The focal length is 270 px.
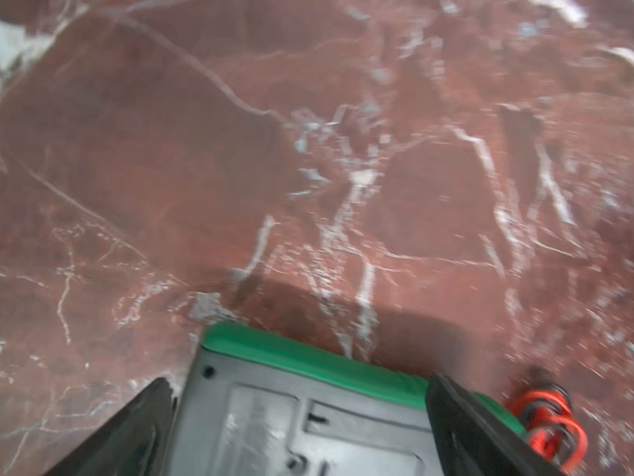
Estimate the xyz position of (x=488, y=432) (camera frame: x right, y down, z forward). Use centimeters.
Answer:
(4.3, 4.6, 7.0)

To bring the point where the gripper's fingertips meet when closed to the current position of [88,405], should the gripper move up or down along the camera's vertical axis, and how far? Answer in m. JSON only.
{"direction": "down", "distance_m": 0.028}

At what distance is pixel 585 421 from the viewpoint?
207 millimetres

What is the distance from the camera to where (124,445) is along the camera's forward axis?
6.7 centimetres

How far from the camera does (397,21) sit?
0.16 meters

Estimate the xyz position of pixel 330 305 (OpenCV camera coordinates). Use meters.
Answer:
(0.007, 0.037, 0.156)

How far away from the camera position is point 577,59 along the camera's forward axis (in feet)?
0.64

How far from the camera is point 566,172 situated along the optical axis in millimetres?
196

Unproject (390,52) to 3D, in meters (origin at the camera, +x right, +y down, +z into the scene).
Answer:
(0.043, -0.103, 0.161)

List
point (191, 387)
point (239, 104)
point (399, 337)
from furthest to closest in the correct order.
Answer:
1. point (399, 337)
2. point (239, 104)
3. point (191, 387)

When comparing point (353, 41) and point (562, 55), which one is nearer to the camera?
point (353, 41)

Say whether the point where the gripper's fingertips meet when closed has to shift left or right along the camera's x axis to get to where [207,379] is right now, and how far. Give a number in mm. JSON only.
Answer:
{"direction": "left", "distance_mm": 42}

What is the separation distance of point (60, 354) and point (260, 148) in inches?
5.43

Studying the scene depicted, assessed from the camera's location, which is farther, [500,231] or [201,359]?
[500,231]

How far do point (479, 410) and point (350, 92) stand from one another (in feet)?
0.49

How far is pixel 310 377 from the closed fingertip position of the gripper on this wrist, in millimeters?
31

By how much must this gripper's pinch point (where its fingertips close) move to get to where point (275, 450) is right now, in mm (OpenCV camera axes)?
(-13, 40, 25)

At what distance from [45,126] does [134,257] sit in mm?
70

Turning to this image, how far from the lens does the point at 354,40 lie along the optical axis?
0.15 meters

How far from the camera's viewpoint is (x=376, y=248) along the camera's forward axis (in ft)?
0.53

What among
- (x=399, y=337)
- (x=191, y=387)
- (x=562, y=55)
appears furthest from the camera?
(x=562, y=55)

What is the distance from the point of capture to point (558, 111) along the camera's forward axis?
19.2cm

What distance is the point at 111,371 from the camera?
0.13 metres

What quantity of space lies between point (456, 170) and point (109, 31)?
204 millimetres

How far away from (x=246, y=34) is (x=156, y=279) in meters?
0.13

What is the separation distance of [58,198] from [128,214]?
0.103 feet

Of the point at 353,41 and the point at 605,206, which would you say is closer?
the point at 353,41
